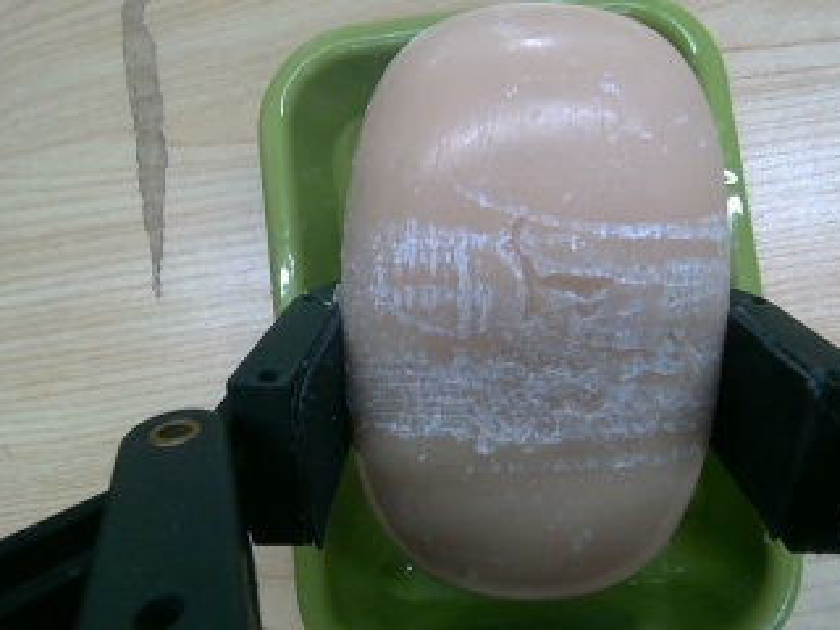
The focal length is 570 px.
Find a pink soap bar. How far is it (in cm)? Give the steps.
Position in the image: (534, 292)
Edge pixels: (339, 301), (728, 301)
Span in the image = 728 - 339 = 389 px
Real span ≈ 5.2 cm
Distance = focal length * real span / span in the image = 570 * 5.2 / 389 = 7.6 cm
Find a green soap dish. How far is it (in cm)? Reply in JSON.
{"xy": [292, 198], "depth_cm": 11.7}
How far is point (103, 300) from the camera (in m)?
0.15
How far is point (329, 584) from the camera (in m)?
0.11
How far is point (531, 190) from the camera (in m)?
0.07
